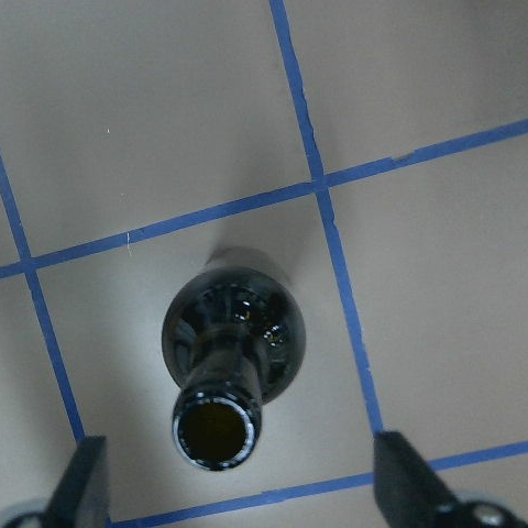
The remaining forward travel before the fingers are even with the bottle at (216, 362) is 0.051 meters.
